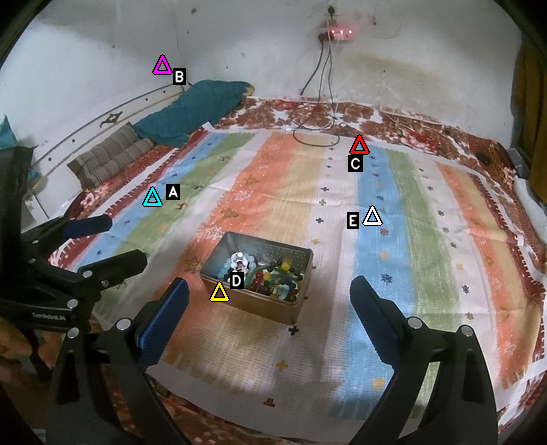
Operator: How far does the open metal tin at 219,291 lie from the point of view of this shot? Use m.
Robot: 0.278 metres
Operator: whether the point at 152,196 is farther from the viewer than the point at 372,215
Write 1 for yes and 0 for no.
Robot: 1
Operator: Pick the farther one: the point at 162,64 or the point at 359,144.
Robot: The point at 162,64
